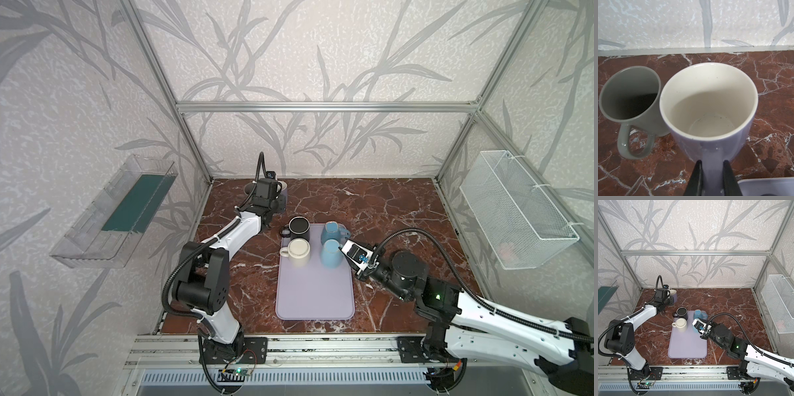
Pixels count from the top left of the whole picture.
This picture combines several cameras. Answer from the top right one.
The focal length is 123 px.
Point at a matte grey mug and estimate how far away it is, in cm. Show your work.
Position in the image: (630, 94)
Edges: (619, 71), (653, 146)
Size in pixels = sqrt((653 - 619)**2 + (146 - 71)**2) = 82 px
Actual size ~ 12.6 cm
Distance = focal length * actual size / size in pixels = 123 * 12.6 / 82 = 18.9 cm
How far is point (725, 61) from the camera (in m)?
0.333
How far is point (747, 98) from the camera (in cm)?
11.7
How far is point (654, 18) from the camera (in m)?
0.301
